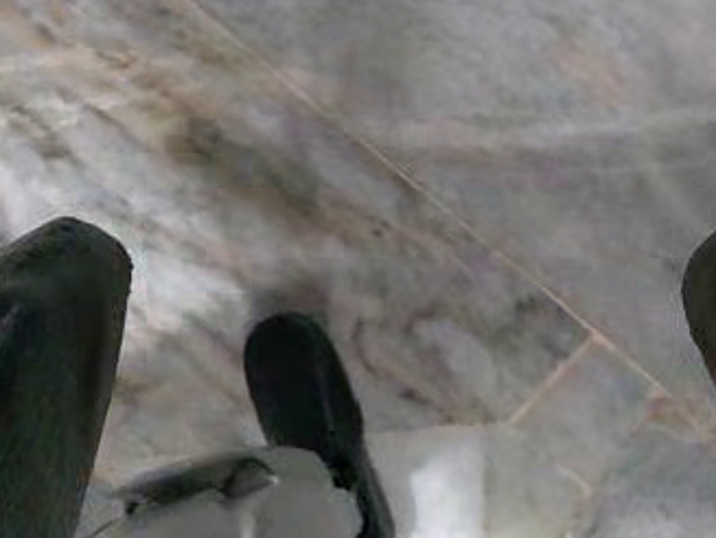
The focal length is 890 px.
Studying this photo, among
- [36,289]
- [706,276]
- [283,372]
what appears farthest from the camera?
[283,372]

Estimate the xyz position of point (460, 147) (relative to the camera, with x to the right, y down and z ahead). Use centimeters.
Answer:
(7.5, -8.8, 64.7)

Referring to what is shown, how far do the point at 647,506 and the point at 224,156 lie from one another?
398 mm

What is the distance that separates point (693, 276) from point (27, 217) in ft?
2.06

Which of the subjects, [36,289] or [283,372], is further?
[283,372]

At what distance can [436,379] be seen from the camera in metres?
0.65

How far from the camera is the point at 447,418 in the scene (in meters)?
0.65

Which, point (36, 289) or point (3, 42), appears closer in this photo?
point (36, 289)

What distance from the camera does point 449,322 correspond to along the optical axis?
2.135ft

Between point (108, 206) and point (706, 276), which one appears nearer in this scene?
point (706, 276)

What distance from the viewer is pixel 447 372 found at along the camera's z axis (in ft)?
2.14

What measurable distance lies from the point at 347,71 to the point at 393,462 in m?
0.29

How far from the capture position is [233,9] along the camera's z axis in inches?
25.52

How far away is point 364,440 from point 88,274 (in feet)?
1.90

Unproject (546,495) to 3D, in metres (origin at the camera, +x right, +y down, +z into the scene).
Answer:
(0.136, 0.164, 0.652)

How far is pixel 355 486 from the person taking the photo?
1.999 feet

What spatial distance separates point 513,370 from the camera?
65.0cm

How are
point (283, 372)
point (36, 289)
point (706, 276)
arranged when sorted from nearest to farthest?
1. point (36, 289)
2. point (706, 276)
3. point (283, 372)

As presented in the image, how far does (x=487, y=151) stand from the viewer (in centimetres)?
64.7

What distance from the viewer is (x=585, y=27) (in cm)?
64.2

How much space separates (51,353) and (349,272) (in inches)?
22.72

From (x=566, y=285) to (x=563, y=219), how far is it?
4.8 centimetres

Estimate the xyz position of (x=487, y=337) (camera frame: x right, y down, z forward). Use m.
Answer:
(0.094, 0.050, 0.650)
